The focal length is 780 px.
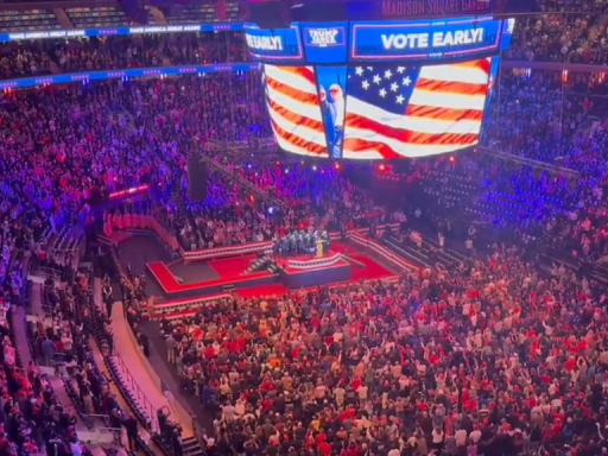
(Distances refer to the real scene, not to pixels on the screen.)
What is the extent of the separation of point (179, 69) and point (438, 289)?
78.1 feet

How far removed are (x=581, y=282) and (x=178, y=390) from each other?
43.6 ft

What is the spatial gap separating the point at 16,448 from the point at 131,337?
927cm

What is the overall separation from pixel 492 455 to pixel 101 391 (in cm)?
822

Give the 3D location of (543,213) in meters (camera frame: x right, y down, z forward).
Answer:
(8.99, -0.56, 29.28)

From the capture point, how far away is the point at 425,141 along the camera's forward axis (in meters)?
21.7

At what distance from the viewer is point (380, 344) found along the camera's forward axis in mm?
18893

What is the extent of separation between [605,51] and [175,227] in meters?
19.4

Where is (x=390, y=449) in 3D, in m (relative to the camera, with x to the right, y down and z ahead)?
(1.61, 4.14, 14.54)

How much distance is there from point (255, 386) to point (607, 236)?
14.6 meters

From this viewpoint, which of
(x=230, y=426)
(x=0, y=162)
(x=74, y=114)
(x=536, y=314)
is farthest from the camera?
(x=74, y=114)

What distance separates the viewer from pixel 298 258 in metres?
28.1

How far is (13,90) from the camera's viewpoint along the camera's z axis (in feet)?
126

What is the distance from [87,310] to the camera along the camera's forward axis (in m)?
21.4

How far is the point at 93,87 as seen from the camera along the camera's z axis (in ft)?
134

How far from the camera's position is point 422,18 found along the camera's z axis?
19270mm

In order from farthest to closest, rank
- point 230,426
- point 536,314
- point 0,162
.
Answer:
point 0,162
point 536,314
point 230,426

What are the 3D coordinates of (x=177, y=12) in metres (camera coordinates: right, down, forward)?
(-7.04, -12.00, 43.33)

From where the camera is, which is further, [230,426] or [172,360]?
[172,360]

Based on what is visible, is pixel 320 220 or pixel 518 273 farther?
pixel 320 220

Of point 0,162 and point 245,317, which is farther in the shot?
point 0,162

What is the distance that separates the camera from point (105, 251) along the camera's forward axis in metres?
28.5

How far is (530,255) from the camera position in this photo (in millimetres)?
27653
